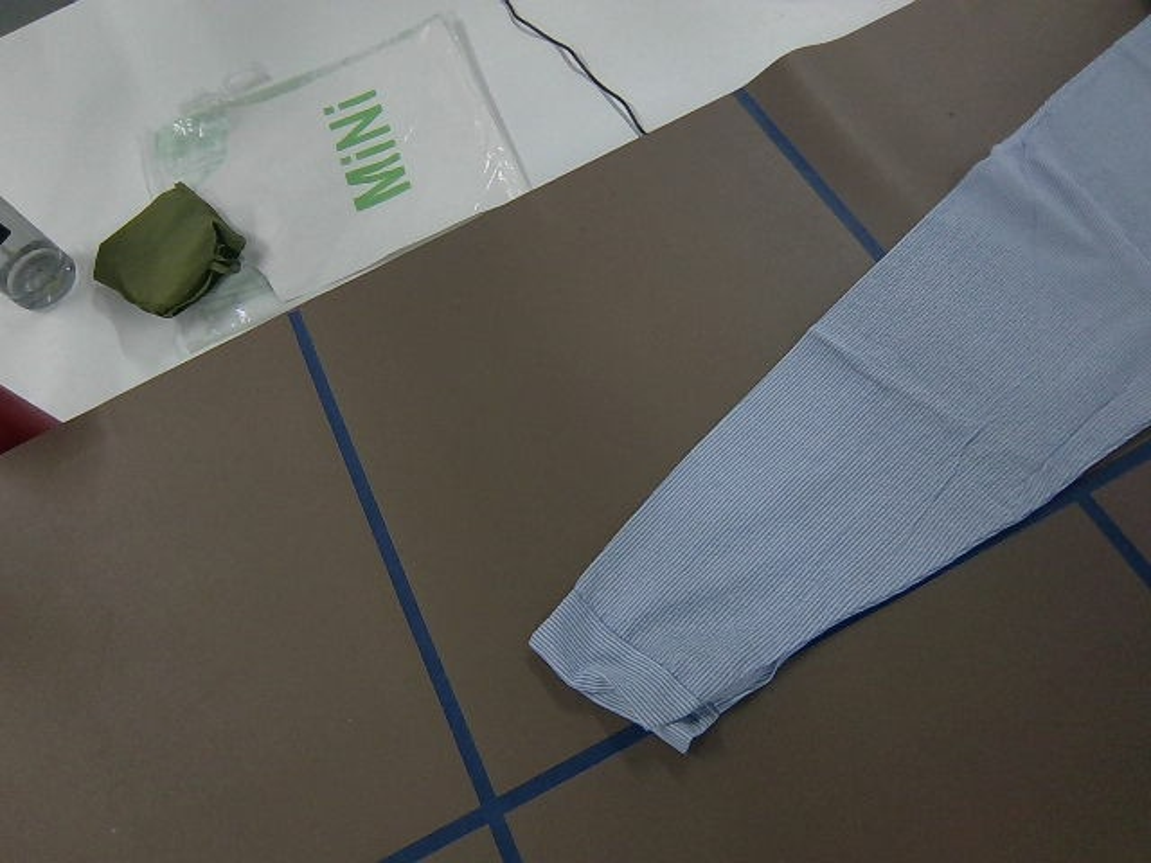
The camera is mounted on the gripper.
the green pouch real width (cm): 11
the green pouch z-depth (cm): 77
